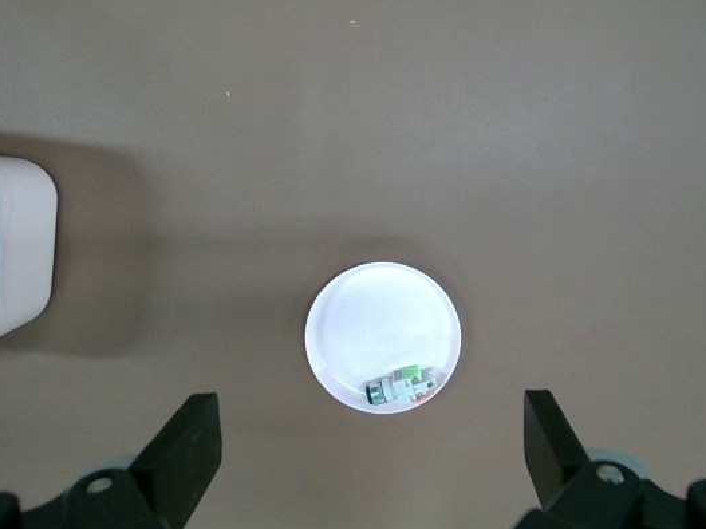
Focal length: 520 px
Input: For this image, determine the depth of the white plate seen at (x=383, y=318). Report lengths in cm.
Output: 62.4 centimeters.
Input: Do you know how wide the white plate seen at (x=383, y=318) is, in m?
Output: 0.184 meters.
